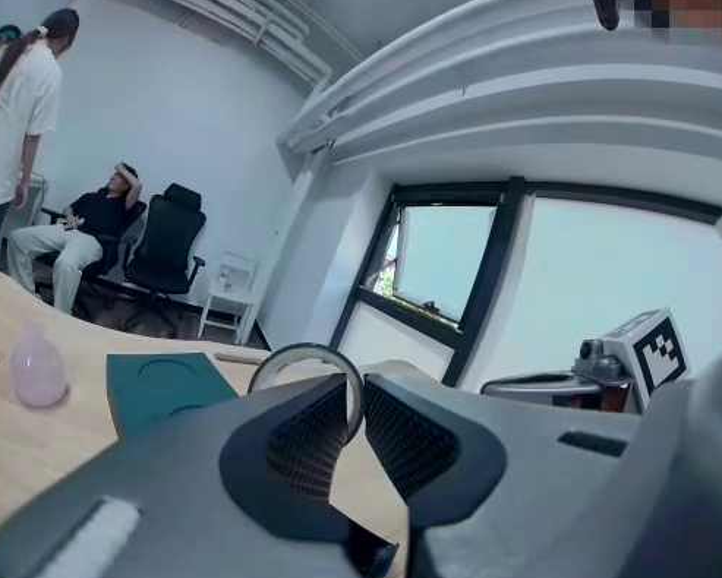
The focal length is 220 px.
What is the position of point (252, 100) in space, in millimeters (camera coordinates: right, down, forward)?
(-1144, -1952, 1687)

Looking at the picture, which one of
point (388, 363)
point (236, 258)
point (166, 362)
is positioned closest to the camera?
point (166, 362)

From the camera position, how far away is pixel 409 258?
175.6 cm

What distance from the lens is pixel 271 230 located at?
2.302 metres

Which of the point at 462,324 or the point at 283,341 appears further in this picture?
the point at 283,341

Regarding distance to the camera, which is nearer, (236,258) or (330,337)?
(330,337)

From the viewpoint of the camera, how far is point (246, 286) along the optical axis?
221.5cm

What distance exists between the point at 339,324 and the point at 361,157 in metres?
1.427

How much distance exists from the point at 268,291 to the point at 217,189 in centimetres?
122.5

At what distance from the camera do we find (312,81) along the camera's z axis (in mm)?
1714

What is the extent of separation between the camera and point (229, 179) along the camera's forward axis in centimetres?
185.6

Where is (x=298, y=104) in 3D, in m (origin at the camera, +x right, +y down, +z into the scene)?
(-0.727, -2.098, 1.976)

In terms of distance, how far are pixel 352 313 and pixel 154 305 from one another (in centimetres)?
172.7

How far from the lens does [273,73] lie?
1.681 metres

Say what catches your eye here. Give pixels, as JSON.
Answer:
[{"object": "ring", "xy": [306, 350]}]

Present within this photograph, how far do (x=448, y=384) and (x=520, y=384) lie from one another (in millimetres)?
982

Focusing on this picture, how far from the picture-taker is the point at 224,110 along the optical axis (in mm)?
1572

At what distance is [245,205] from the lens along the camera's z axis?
6.712ft
